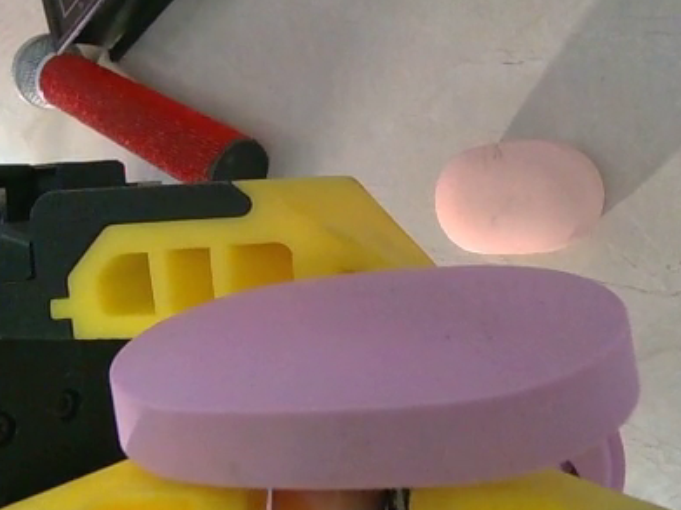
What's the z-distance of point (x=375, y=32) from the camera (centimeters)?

30.7 cm

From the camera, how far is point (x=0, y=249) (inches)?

4.6 in

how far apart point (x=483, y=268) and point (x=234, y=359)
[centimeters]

3.8 cm

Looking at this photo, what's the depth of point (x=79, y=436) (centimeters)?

14.3 cm

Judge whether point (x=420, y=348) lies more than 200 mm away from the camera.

nope

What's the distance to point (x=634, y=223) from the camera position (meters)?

0.243 m

